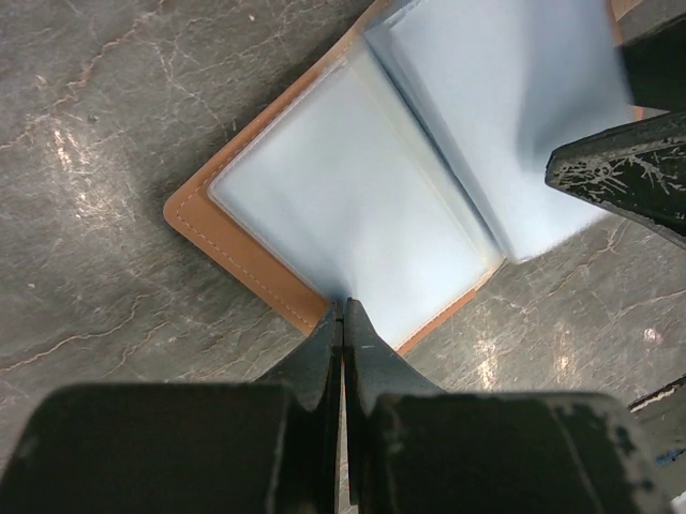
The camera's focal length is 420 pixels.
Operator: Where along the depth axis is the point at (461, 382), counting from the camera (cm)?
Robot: ~19.2 centimeters
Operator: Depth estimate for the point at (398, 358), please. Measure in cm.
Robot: ~9.4 centimeters
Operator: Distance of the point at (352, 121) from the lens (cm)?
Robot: ~12.6 centimeters
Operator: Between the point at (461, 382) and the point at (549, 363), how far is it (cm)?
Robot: ~5.3 centimeters
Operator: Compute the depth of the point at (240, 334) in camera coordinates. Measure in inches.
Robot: ~5.7 inches
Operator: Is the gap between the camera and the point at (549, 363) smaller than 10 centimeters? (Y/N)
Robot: N
